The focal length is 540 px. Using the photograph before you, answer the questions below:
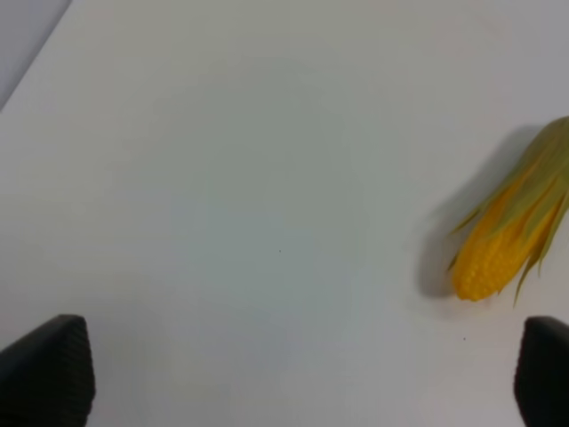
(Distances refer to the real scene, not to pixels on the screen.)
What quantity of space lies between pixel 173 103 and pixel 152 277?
6.10 inches

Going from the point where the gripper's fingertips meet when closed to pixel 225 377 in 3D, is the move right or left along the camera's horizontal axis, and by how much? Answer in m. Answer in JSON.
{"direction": "left", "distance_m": 0.046}

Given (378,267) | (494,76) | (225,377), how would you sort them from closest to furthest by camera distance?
(225,377), (378,267), (494,76)

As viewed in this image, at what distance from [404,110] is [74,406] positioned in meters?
0.408

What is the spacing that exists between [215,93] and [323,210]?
14.0 centimetres

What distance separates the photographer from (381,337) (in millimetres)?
382

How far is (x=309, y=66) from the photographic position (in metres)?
0.483

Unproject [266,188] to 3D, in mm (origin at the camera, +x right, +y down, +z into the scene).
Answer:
(-19, -23, 434)

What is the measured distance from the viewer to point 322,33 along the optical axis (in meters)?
0.500

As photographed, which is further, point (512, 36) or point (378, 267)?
point (512, 36)

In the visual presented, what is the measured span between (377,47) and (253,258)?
0.234 m

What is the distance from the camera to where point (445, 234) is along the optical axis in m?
0.426

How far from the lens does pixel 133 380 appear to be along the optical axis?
356mm

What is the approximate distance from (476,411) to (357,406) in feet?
0.259

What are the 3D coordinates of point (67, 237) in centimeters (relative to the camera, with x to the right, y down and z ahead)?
(-16.5, 1.6, 40.3)

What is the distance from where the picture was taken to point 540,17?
53.2cm

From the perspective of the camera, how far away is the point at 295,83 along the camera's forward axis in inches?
18.72

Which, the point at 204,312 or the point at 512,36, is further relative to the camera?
the point at 512,36

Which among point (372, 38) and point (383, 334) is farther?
point (372, 38)

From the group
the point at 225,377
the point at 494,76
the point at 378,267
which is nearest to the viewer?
the point at 225,377

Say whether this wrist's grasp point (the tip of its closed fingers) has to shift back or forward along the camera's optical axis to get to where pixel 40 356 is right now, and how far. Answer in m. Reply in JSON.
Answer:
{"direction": "back", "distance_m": 0.023}

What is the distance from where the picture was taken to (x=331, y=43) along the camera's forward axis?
0.495 metres

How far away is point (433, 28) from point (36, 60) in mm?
358

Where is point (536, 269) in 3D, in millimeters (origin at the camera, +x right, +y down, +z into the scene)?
(190, 41, 420)

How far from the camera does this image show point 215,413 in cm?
34.8

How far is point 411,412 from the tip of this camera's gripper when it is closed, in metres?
0.265

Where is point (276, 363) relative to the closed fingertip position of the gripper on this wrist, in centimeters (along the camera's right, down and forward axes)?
(-1.3, 6.9, 24.3)
